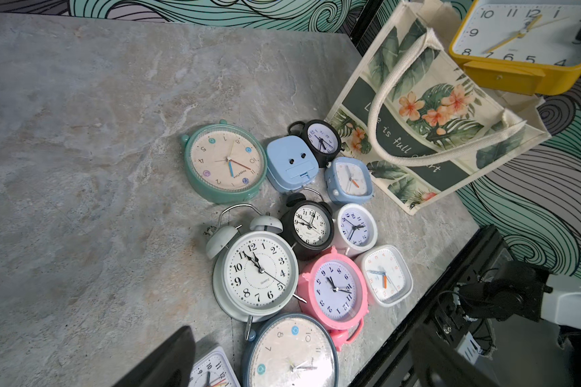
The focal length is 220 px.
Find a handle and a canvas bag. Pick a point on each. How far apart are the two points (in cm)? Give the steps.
Handle: pixel (428, 40), depth ≈ 30.3 cm
Canvas bag: pixel (431, 129), depth ≈ 37.2 cm
Offset across the image ≈ 10.1 cm
Depth offset = 37.2 - 30.3 = 6.9 cm
Total distance = √(offset across the image² + depth offset²) = √(10.1² + 6.9²) = 12.2 cm
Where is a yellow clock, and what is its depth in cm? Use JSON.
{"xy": [515, 49], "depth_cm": 29.3}
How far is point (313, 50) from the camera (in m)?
0.63
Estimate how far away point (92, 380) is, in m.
0.23
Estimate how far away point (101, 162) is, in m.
0.31
